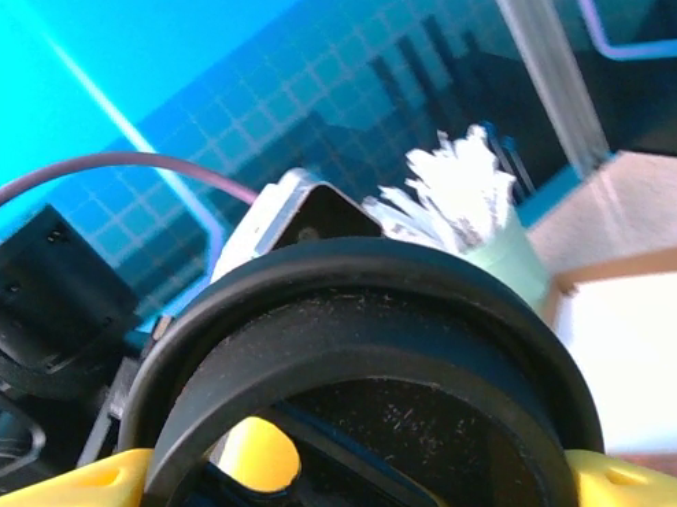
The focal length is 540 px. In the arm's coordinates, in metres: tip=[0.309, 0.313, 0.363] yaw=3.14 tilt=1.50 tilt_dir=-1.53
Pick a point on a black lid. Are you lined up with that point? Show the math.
Black lid: pixel (365, 399)
Going straight down, the gripper lands at: (362, 481)
Gap right in the picture ≈ 0.011 m
Gap up in the picture ≈ -0.001 m
Picture right, in the arm's axes = (cos(yaw), sin(yaw)) = (cos(3.14), sin(3.14)) = (-1.000, 0.002)
Picture up, in the arm's axes = (-sin(yaw), cos(yaw)) = (-0.002, -1.000)
Move = gap right · picture right + gap up · picture up = 0.011 · (-1.000, 0.002) + (-0.001) · (-0.002, -1.000) = (-0.011, 0.001) m
New position = tip + move = (0.309, 0.313) + (-0.011, 0.001) = (0.298, 0.314) m
Distance to move = √((-0.011)² + 0.001²) = 0.011 m
Lined up (within 0.02 m)? 0.011 < 0.02, so yes
